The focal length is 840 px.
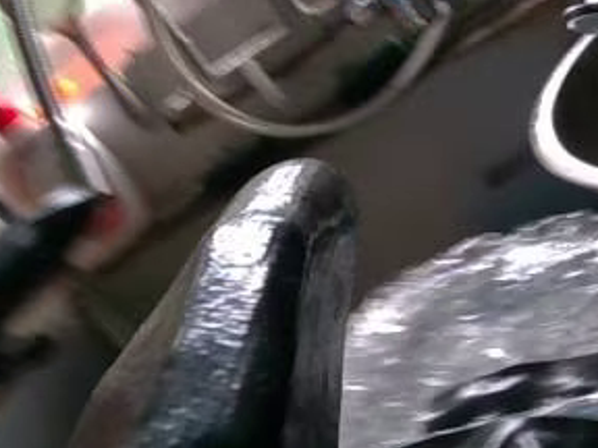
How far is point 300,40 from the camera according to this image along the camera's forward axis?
61.4 centimetres

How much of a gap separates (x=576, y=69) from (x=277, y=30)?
0.418 m

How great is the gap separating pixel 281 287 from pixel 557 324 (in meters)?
0.102

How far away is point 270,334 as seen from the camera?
6.5 cm

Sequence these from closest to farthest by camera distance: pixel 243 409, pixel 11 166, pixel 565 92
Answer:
pixel 243 409, pixel 565 92, pixel 11 166

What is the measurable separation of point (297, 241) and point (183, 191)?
0.647m

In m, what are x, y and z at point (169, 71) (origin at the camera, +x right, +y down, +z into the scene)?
(-0.104, -0.126, 0.701)

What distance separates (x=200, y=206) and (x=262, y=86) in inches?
4.84

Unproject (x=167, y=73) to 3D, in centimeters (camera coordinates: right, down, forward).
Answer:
(-10.6, -12.5, 70.2)

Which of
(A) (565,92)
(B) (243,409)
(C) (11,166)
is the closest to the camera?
(B) (243,409)

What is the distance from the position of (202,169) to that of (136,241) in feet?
0.277

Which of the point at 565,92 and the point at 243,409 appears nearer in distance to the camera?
the point at 243,409

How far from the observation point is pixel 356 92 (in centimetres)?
59.6

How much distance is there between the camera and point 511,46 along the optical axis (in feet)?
1.799

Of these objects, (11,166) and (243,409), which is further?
(11,166)

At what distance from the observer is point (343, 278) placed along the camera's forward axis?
0.286 feet

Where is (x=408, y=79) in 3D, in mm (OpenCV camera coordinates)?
(77, -102, 575)

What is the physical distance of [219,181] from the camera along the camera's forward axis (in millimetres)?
674

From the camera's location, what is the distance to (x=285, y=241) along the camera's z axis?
75mm

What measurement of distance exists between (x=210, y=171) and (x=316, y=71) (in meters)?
0.120

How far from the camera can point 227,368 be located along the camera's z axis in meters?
0.062

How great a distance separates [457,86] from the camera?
0.572 meters
